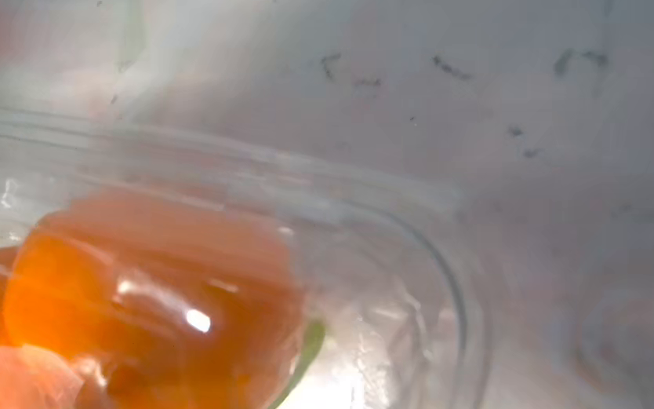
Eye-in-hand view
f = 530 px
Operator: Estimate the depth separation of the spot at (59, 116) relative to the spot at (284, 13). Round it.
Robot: 3 cm
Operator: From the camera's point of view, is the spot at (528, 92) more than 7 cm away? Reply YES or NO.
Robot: YES
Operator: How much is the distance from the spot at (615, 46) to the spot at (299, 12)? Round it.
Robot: 7 cm
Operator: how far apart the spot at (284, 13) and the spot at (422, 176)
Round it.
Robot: 6 cm
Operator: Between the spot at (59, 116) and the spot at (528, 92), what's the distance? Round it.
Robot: 16 cm
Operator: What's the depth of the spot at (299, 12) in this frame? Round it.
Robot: 16 cm
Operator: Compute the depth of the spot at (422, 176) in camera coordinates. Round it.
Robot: 14 cm
